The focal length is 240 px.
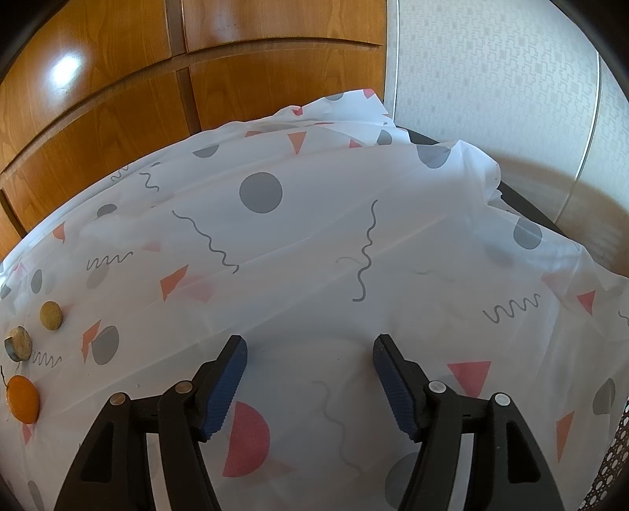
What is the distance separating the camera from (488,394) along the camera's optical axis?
0.09 meters

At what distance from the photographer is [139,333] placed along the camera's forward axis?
0.401 feet

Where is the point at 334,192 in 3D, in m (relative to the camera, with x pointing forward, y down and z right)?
(0.163, -0.057, 0.018)

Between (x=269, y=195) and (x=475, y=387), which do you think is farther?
(x=269, y=195)

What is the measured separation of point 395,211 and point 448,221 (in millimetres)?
50

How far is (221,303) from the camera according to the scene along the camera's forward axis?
0.447ft

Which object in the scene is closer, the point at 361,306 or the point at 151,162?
the point at 361,306

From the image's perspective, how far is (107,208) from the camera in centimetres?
18.7

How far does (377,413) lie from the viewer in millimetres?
94

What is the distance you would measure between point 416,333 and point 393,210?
9.3cm

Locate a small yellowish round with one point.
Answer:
(51, 315)

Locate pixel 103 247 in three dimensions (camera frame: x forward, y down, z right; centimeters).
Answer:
(17.7, -2.6, -20.6)

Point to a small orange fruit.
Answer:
(22, 398)

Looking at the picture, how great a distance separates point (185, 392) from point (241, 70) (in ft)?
1.29

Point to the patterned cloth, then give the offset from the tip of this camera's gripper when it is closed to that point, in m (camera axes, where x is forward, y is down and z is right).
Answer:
[354, 177], offset (0.029, -0.104, 0.030)

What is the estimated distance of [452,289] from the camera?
0.444 ft

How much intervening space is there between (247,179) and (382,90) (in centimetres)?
44.2

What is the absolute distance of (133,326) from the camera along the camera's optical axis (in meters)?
0.12

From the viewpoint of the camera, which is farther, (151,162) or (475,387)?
(151,162)

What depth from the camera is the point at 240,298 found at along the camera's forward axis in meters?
0.14
